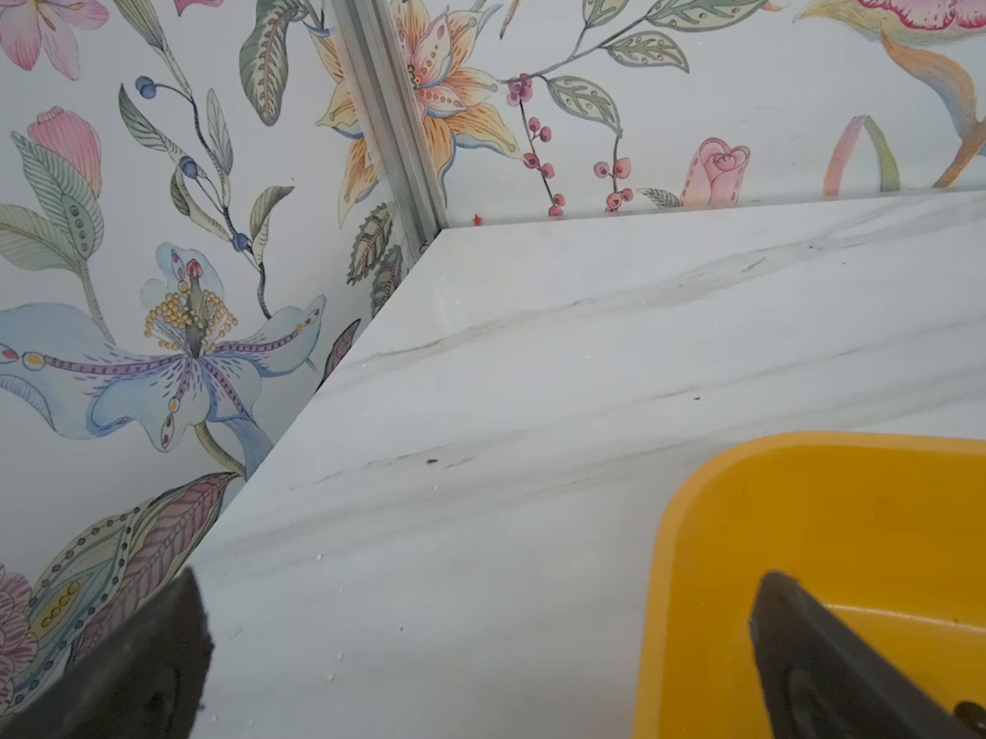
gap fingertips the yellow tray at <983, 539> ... 16.1 centimetres
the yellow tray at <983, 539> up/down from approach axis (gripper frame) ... 4.4 centimetres down
